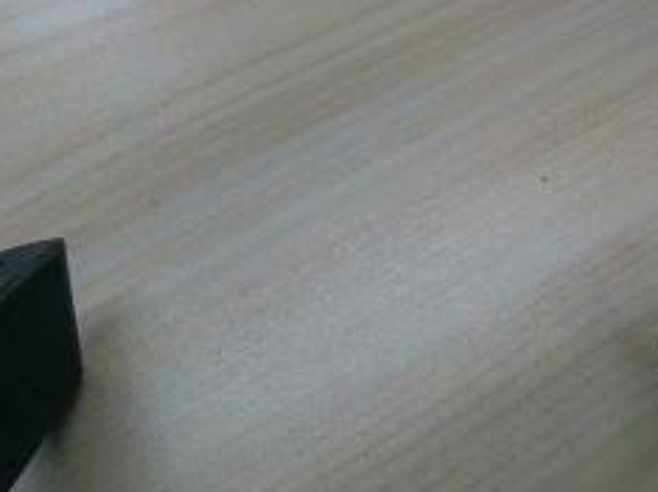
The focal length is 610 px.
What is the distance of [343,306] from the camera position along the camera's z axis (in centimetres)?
12.6

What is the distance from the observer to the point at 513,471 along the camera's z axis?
0.114 meters

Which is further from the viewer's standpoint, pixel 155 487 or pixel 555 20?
pixel 555 20

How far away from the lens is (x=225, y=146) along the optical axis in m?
0.140

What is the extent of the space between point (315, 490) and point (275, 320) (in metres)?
0.033

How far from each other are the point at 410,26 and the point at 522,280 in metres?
0.073

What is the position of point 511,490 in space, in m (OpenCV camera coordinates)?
(0.033, 0.044, 0.113)

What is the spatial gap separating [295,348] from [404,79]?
7.2 centimetres

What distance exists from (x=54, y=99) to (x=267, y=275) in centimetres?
7.0

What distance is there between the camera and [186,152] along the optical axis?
13.9 cm

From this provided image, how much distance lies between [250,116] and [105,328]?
0.059 metres

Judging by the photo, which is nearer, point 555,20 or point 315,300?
point 315,300

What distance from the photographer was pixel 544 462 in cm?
11.5

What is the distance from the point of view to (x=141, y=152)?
0.455 ft

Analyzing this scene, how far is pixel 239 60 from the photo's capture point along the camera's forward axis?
0.495 feet

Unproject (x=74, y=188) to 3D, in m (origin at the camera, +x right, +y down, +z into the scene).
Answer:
(-0.057, -0.013, 0.135)

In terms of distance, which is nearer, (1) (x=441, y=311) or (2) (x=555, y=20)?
(1) (x=441, y=311)

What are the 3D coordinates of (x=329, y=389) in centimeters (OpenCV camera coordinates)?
(0.0, 2.8, 11.9)

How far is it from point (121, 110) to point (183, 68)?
1.9cm

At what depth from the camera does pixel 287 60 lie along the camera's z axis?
0.496ft

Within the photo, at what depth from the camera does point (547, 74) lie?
150 mm
